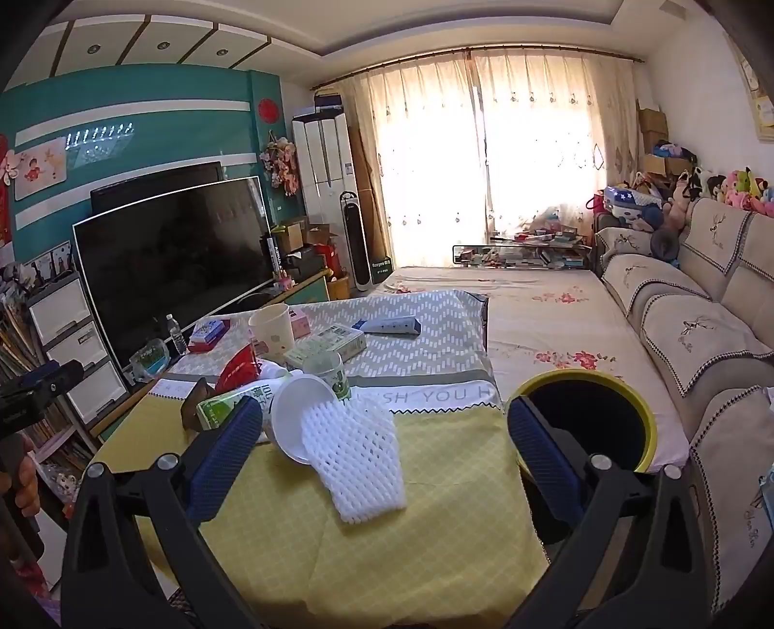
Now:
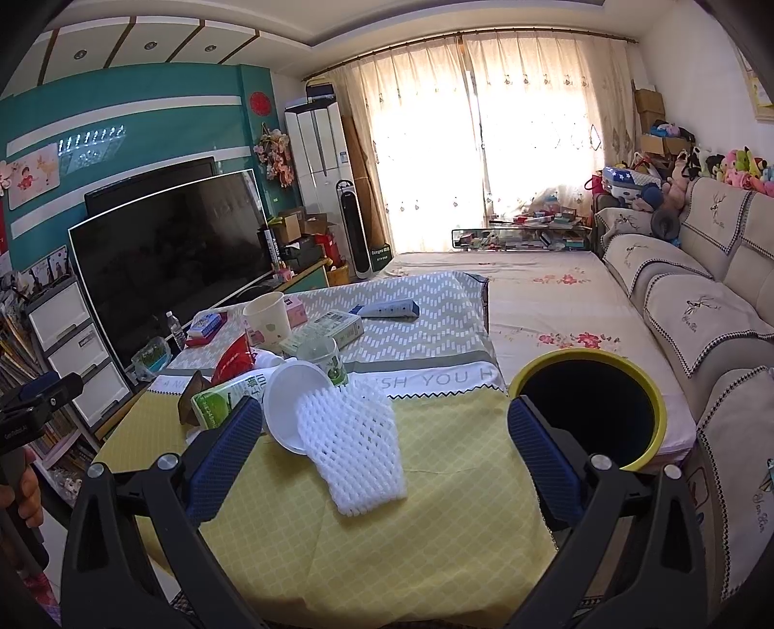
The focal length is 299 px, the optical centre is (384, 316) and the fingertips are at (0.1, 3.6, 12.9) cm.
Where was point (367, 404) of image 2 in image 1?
[370, 418]
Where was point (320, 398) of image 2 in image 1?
[325, 411]
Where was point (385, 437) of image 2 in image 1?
[387, 450]
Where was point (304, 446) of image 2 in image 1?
[308, 456]
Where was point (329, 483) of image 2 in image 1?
[332, 492]
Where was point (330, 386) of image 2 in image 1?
[334, 400]
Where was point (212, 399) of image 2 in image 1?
[218, 407]
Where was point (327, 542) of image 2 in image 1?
[329, 548]
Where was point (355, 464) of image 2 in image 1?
[357, 475]
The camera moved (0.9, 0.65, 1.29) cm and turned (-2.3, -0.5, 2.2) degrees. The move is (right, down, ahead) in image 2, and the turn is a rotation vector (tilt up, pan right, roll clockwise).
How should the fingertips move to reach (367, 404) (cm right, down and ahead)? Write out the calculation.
In image 1: (370, 418)
Lens distortion: small
Without the rotation = (370, 418) rotated by (2.3, 0.5, -2.2) degrees = (376, 405)
Shift in x = 376 - 367 = 9 px, too small to triangulate
Depth ~ 29.1 cm
Right of the camera ~ -1.7 cm
Down from the camera ~ 8.8 cm
From the fingertips = (right, down, depth) - fingertips = (-1.7, 8.8, 29.1) - (0.1, 3.6, 12.9) = (-1.8, 5.2, 16.2) cm
Between the fingers? no
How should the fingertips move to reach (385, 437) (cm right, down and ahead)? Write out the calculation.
In image 1: (387, 450)
Lens distortion: small
Without the rotation = (387, 450) rotated by (2.3, 0.5, -2.2) degrees = (394, 436)
Shift in x = 394 - 385 = 9 px, too small to triangulate
Depth ~ 25.8 cm
Right of the camera ~ 0.2 cm
Down from the camera ~ 11.1 cm
From the fingertips = (right, down, depth) - fingertips = (0.2, 11.1, 25.8) - (0.1, 3.6, 12.9) = (0.1, 7.5, 12.9) cm
Between the fingers? no
